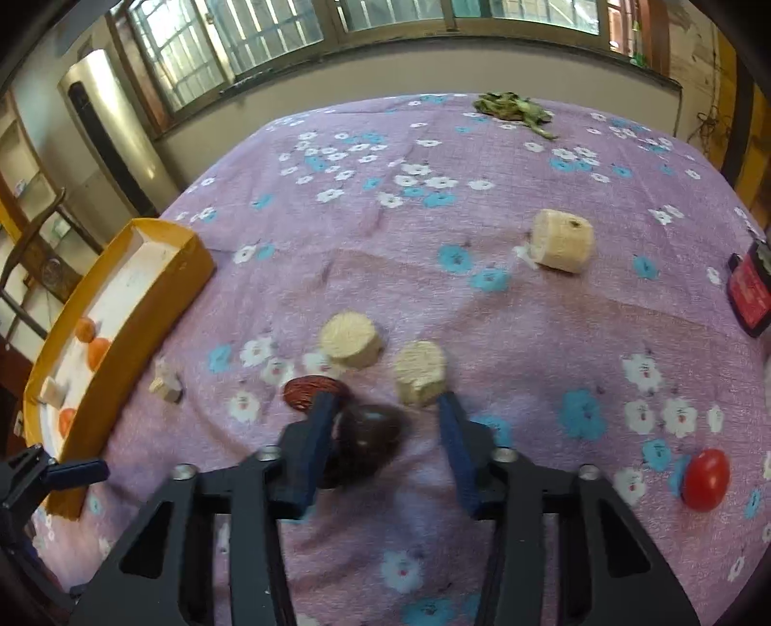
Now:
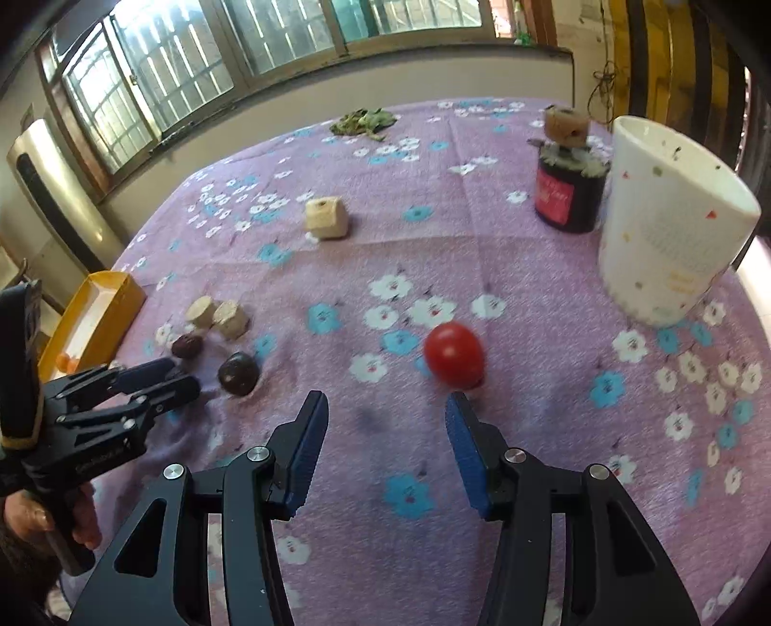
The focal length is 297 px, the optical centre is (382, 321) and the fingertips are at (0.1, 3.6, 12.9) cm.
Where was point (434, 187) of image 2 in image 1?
[646, 233]
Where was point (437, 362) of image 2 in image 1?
[698, 490]
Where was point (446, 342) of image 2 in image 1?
[711, 472]
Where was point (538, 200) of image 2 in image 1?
[739, 293]
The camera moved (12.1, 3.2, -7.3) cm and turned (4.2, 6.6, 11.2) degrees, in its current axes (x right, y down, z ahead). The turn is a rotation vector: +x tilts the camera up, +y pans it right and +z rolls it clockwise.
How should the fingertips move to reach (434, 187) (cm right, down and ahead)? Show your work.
Same point in image 1: (646, 233)
Lens distortion: too large to triangulate
Depth by eye ≈ 25.4 cm
Right of the camera ≈ 4.8 cm
Down from the camera ≈ -12.5 cm
Offset = (right, down, depth) − fingertips = (4.8, -12.5, 25.4) − (0.1, 3.6, 12.9) = (4.7, -16.1, 12.5) cm
Between the fingers? no
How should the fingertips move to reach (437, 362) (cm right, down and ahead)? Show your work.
Same point in image 1: (698, 490)
Lens distortion: too large to triangulate
Depth by eye ≈ 13.3 cm
Right of the camera = (x − centre x) × depth / focal length = (437 − 382) × 13.3 / 297 = 2.5 cm
Down from the camera = (y − centre y) × depth / focal length = (362 − 321) × 13.3 / 297 = 1.8 cm
Offset = (right, down, depth) − fingertips = (2.5, 1.8, 13.3) − (0.1, 3.6, 12.9) = (2.4, -1.8, 0.4) cm
Between the fingers? maybe
